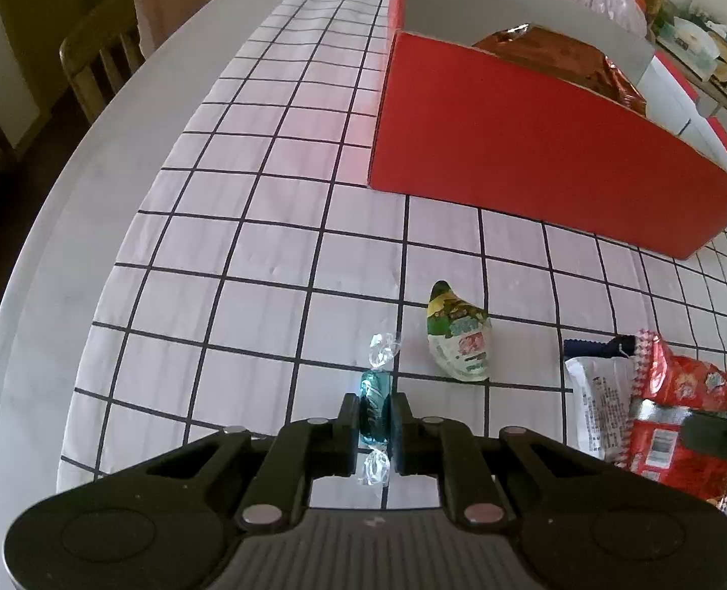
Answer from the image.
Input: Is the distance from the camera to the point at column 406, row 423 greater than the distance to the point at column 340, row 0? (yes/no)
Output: no
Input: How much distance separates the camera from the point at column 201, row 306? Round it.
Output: 18 centimeters
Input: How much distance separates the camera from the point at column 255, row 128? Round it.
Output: 25 centimeters
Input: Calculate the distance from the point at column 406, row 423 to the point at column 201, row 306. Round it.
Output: 13 centimeters
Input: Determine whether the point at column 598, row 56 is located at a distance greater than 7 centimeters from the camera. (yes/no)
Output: yes
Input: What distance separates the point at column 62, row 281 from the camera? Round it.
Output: 18 centimeters
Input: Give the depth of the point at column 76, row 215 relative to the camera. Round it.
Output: 20 centimeters
